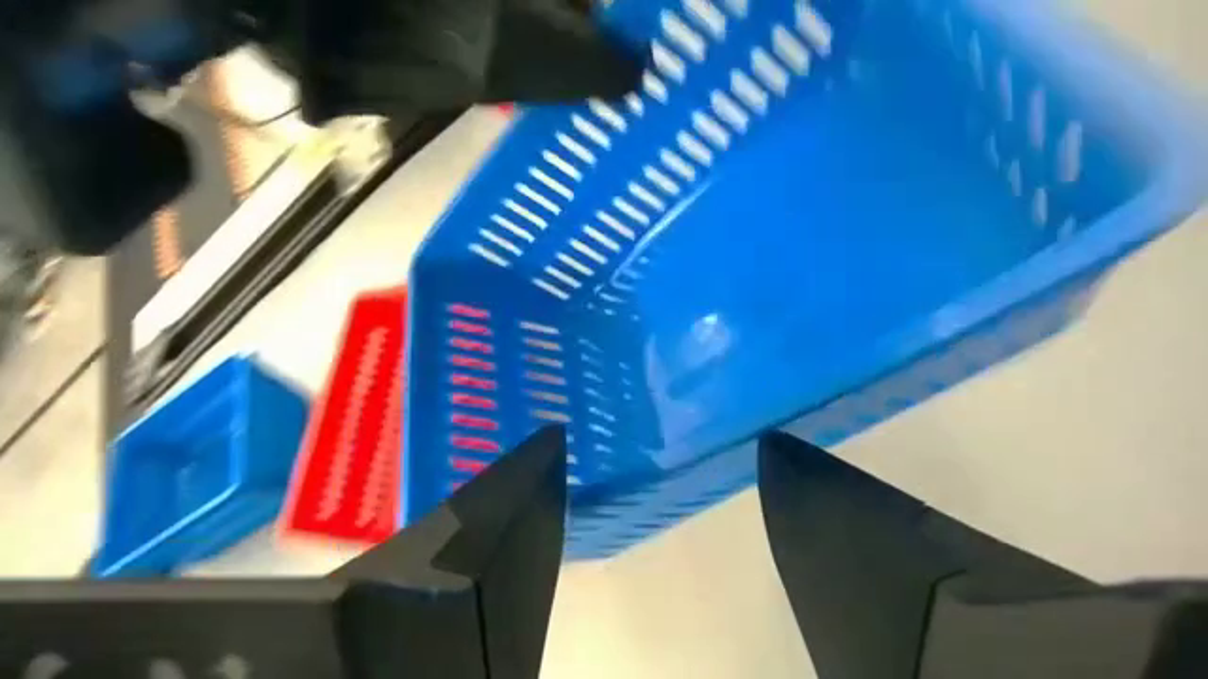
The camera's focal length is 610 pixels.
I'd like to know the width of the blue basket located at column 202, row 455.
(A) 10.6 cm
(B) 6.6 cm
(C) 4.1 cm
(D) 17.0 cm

D

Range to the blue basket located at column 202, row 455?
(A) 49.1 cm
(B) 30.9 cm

A

